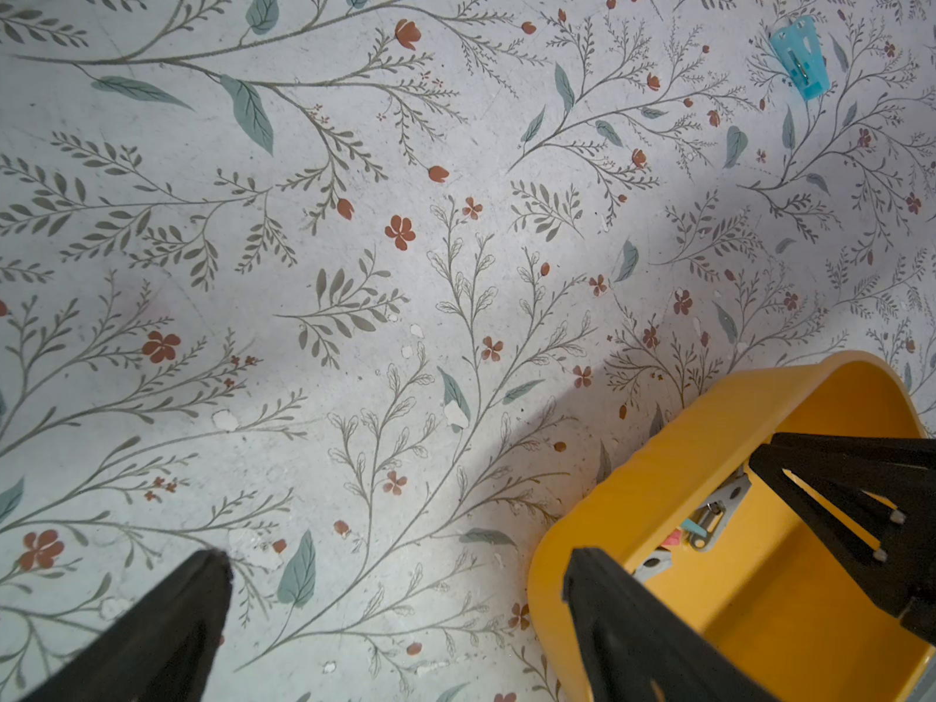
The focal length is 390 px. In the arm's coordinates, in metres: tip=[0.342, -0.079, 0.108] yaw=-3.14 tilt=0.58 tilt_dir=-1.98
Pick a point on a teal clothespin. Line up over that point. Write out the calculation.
Teal clothespin: pixel (796, 45)
Where the gripper would land: (362, 464)
Offset right in the image ≈ 0.320 m
Offset up in the image ≈ 0.272 m
Image right, in the arm's axes = (cos(yaw), sin(yaw)) = (cos(-3.14), sin(-3.14)) = (-1.000, -0.002)
Image up, in the arm's axes = (-sin(yaw), cos(yaw)) = (0.002, -1.000)
Move = offset right * image right + offset up * image up = 0.320 * (-1.000, -0.002) + 0.272 * (0.002, -1.000) = (-0.319, -0.273) m
Goal = tip + move = (0.342, -0.079) + (-0.319, -0.273) = (0.023, -0.352) m
Distance to move = sqrt((-0.319)^2 + (-0.273)^2) = 0.420 m
Lined up before the move (within 0.02 m)? 0.420 >= 0.02, so no
